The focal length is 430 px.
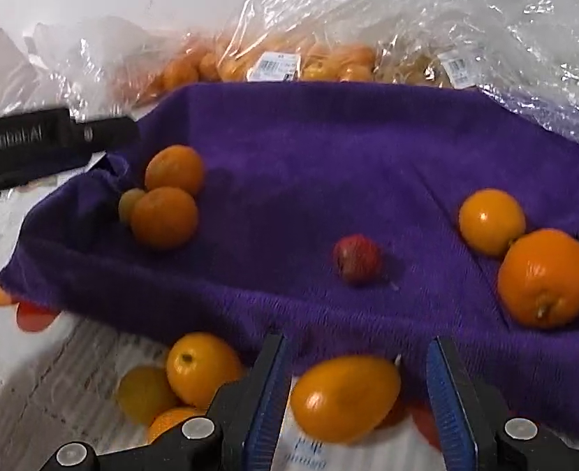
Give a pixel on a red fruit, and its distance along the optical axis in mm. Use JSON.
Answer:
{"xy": [356, 258], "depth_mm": 195}

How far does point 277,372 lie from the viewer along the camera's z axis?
101 millimetres

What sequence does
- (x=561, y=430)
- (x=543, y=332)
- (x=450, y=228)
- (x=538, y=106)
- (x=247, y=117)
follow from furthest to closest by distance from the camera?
1. (x=247, y=117)
2. (x=538, y=106)
3. (x=450, y=228)
4. (x=543, y=332)
5. (x=561, y=430)

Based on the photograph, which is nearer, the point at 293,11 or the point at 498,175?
the point at 498,175

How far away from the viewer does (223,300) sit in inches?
6.70

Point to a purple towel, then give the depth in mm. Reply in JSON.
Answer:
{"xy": [323, 154], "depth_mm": 300}

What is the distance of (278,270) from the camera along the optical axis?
0.222 metres

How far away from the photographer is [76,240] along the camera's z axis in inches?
10.22

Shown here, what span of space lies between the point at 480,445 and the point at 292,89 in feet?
0.990

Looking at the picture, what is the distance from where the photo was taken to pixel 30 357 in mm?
210

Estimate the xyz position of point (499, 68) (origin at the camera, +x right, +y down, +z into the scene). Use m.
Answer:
(0.148, -0.122, 0.268)

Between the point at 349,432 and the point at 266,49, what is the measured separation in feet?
1.233

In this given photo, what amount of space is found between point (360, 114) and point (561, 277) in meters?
0.204

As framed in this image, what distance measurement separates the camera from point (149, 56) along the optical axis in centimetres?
41.8

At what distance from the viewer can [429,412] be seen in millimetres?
154

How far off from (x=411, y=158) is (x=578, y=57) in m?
0.149

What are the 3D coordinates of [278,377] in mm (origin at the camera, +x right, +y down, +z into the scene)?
(-3, 34, 101)

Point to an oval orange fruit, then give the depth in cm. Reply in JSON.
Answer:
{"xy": [346, 396], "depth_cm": 14.1}

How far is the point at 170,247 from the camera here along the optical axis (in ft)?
0.793

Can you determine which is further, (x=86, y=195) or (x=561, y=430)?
(x=86, y=195)
